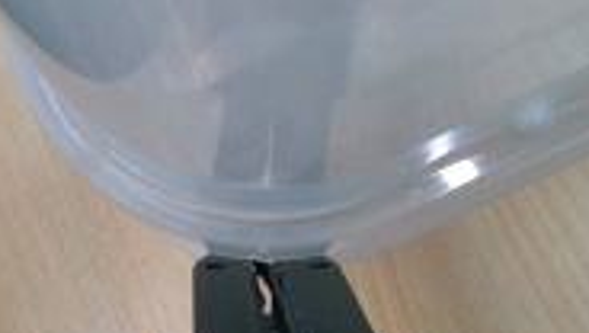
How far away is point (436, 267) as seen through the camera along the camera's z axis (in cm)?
21.6

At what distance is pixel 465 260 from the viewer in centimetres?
21.5

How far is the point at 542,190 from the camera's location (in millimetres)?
218

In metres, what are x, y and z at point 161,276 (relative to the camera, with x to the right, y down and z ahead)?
(-0.043, 0.036, 0.221)

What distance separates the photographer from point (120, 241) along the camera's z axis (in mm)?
224

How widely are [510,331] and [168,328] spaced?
0.342 feet

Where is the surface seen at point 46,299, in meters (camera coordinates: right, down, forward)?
(-0.083, 0.044, 0.221)

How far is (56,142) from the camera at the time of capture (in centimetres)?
22.7

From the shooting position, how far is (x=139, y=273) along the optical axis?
221 mm

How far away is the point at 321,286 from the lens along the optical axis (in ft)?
0.324

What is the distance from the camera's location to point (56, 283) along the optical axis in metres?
0.222

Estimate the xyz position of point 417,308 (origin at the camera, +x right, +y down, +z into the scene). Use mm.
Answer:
(37, 43, 214)

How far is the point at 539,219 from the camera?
0.216m
